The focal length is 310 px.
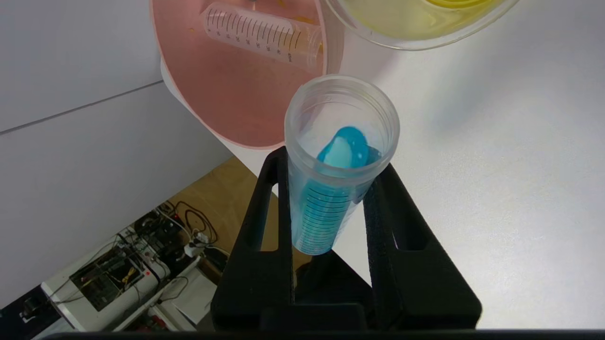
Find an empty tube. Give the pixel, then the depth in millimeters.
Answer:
(265, 35), 212 millimeters

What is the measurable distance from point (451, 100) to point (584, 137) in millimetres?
78

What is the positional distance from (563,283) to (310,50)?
0.256 m

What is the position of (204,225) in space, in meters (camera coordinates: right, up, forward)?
(-0.700, -0.427, 2.251)

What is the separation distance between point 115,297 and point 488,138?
265.2 centimetres

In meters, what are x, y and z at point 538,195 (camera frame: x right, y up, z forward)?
(0.167, -0.019, 0.211)

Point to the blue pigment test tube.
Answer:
(331,189)

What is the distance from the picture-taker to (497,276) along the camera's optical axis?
258 millimetres

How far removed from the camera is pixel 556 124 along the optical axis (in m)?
0.186

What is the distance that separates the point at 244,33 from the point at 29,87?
206 mm

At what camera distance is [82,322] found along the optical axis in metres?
2.072

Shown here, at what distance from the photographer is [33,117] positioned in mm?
292

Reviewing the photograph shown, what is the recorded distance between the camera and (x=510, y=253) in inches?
9.53

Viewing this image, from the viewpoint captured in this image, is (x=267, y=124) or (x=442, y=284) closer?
(x=442, y=284)

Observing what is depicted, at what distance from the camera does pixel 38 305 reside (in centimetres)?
233.2

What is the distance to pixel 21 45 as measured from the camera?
237mm

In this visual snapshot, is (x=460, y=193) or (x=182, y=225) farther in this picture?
(x=182, y=225)

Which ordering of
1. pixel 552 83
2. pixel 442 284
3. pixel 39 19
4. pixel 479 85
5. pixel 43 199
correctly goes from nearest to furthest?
pixel 442 284, pixel 552 83, pixel 479 85, pixel 39 19, pixel 43 199

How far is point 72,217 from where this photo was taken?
46.8 cm
